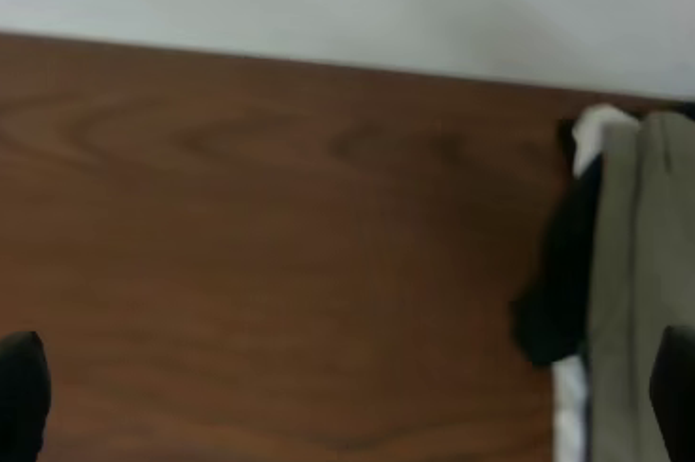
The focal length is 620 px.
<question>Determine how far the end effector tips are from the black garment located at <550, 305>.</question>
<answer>~39.3 cm.</answer>
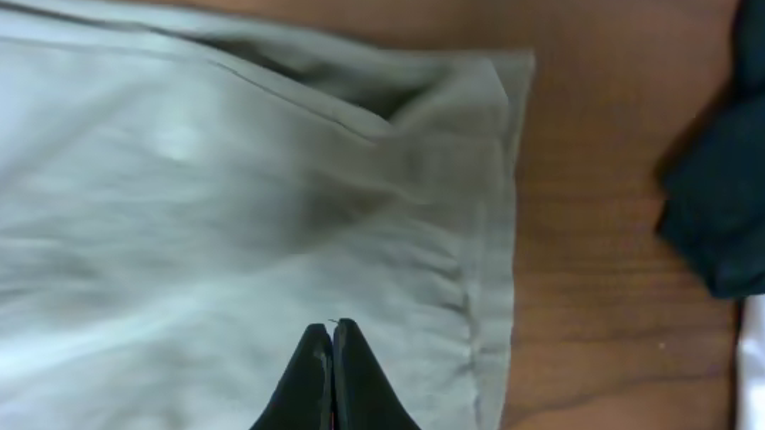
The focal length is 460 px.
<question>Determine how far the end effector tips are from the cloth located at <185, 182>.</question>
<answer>~8.9 cm.</answer>
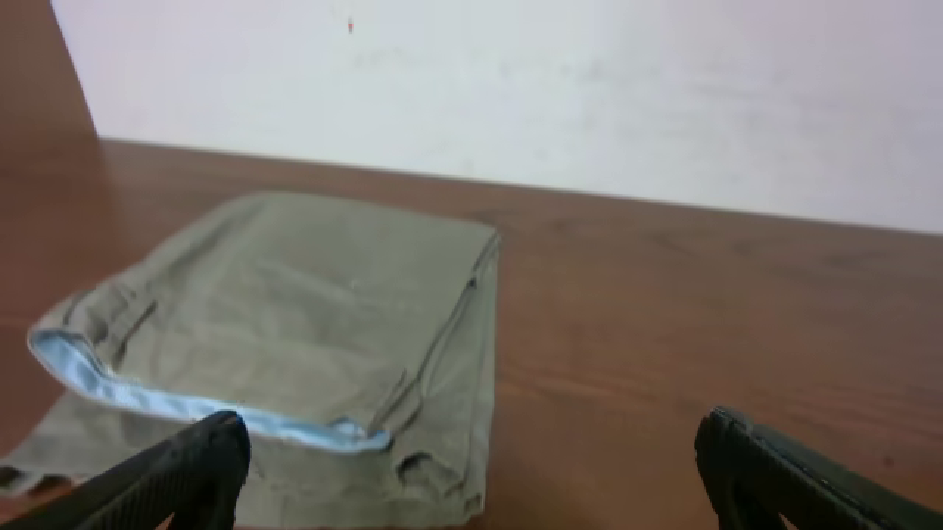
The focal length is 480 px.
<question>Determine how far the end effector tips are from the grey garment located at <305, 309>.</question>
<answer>~26.0 cm.</answer>
